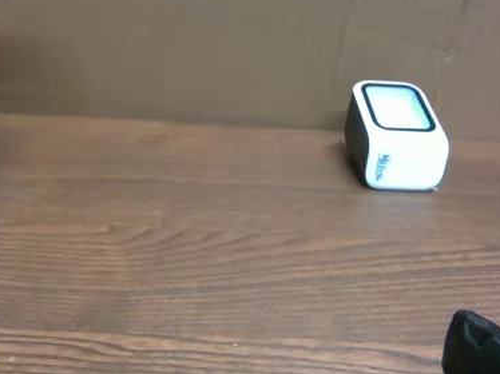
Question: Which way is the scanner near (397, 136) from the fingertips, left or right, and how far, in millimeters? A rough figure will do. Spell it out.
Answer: right one hundred ninety-nine millimetres

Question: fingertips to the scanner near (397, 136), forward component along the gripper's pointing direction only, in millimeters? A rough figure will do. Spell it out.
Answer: three hundred sixty-one millimetres

